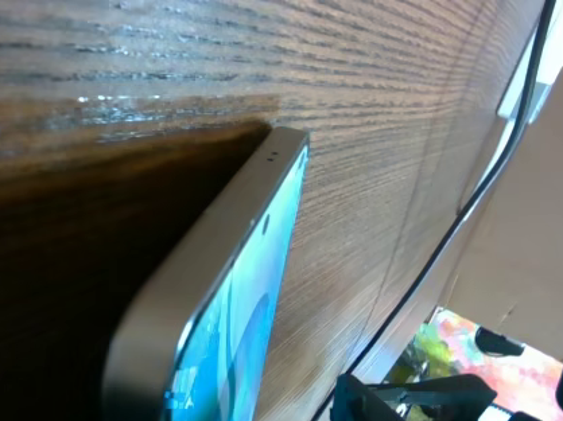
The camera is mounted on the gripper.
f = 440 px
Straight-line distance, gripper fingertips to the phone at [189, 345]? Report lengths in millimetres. 52
